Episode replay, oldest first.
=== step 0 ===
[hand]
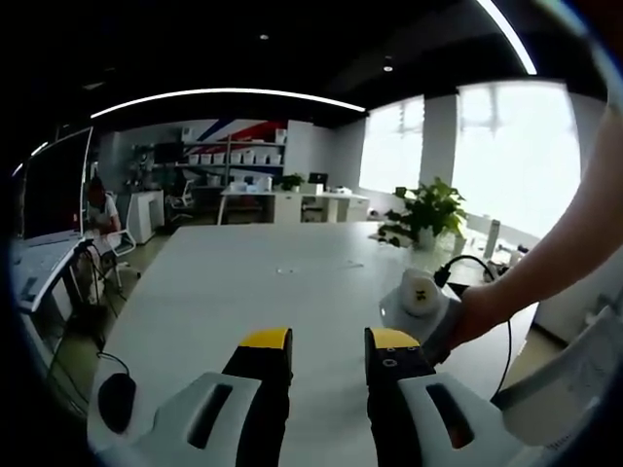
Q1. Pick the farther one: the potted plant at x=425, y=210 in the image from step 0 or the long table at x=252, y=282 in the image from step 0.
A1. The potted plant.

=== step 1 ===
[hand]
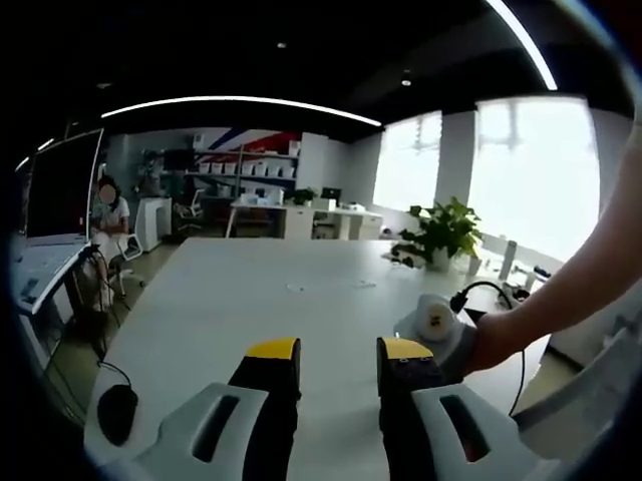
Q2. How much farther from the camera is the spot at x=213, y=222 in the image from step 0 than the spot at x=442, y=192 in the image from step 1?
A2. 1.01 meters.

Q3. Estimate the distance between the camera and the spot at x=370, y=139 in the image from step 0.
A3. 4.41 meters.

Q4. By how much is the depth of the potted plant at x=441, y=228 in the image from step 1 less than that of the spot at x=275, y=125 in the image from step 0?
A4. 4.58 meters.

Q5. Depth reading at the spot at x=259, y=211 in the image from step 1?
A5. 5.13 meters.

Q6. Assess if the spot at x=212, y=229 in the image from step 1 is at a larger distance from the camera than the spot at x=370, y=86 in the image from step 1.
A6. Yep.

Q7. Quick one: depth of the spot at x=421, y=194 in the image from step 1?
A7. 3.47 meters.

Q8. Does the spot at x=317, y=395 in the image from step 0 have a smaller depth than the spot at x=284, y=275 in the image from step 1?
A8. Yep.

